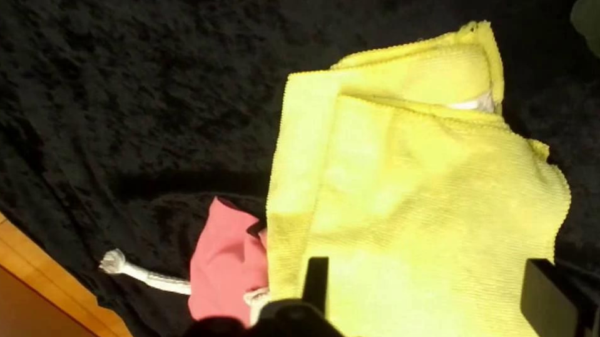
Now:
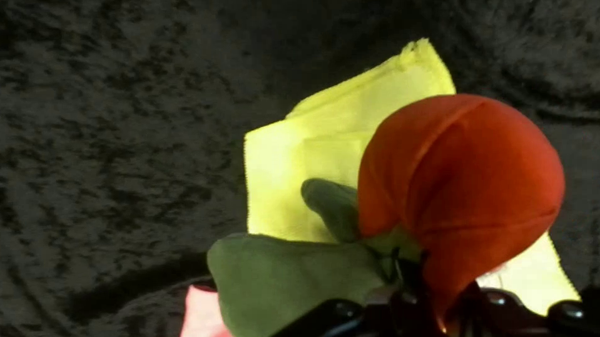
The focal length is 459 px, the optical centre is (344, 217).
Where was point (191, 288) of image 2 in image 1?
[215, 199]
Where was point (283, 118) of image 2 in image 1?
[327, 68]
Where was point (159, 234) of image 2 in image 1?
[198, 144]
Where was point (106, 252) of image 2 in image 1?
[152, 147]
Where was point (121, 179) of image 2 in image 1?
[175, 87]
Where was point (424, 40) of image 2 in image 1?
[485, 24]
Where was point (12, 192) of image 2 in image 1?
[85, 73]
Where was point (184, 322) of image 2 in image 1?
[205, 227]
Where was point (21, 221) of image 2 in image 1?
[89, 100]
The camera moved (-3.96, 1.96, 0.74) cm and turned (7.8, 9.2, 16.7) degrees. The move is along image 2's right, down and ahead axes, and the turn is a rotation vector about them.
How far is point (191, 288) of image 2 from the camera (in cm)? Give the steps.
Match in image 1: (215, 199)
Lens distortion: small
Without the rotation = (215, 199) rotated by (-7.8, -9.2, -16.7) degrees = (140, 314)
Disparity in x = 140 - 191 = -51 px
Pixels from centre = 140 - 344 = -204 px
Depth = (focal length * move right - pixels from centre * move ahead) / disparity = (459 * (-3.96) - (-204) * 0.74) / (-51) = (-1817.64 - (-150.96)) / (-51) = -1666.68 / (-51) = 32.7 cm
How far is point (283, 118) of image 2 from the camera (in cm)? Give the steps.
Match in image 1: (327, 68)
Lens distortion: small
Without the rotation = (327, 68) rotated by (-7.8, -9.2, -16.7) degrees = (222, 153)
Disparity in x = 222 - 283 = -61 px
Pixels from centre = 222 - 344 = -122 px
Depth = (focal length * move right - pixels from centre * move ahead) / disparity = (459 * (-3.96) - (-122) * 0.74) / (-61) = (-1817.64 - (-90.28)) / (-61) = -1727.36 / (-61) = 28.3 cm
